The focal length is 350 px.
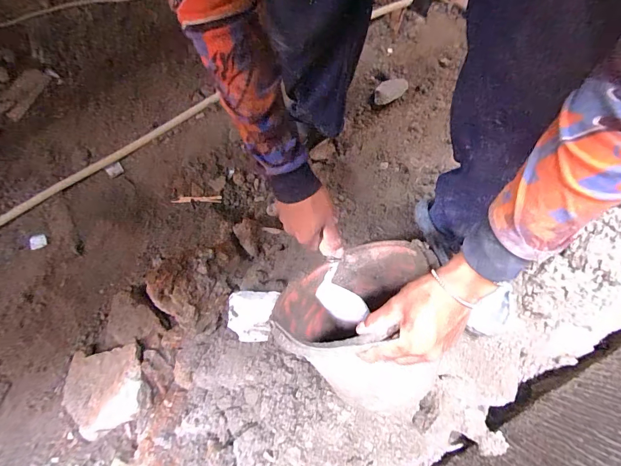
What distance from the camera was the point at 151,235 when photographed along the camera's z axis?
1025mm

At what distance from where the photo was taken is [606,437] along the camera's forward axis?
49.2 cm

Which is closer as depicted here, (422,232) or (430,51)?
(422,232)

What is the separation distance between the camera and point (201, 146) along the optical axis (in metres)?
1.054

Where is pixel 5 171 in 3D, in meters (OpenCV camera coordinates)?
(-0.917, -0.184, 1.048)

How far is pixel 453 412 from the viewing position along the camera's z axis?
0.601 metres

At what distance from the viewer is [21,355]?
95.5 centimetres

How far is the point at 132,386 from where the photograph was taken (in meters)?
0.804

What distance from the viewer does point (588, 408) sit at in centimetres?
57.0

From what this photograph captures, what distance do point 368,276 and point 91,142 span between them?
37.28 inches

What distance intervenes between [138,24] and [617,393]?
1569 millimetres

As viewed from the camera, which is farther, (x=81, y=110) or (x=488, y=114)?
(x=81, y=110)

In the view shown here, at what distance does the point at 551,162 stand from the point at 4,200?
4.227 feet

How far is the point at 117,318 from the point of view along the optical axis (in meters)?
0.910

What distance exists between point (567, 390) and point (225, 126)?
103.9cm

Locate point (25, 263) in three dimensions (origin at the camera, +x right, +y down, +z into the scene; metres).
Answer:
(-0.805, 0.086, 0.982)

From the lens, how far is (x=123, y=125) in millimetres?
1083

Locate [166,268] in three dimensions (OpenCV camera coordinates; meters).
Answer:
(-0.301, 0.075, 0.729)

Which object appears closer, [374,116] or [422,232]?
[422,232]

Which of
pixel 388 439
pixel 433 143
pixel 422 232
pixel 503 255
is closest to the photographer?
pixel 503 255

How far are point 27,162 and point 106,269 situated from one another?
43.3 cm

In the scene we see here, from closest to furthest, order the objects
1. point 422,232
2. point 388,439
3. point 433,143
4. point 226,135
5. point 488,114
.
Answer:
point 488,114, point 388,439, point 422,232, point 433,143, point 226,135

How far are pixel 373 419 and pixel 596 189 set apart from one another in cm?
46.0
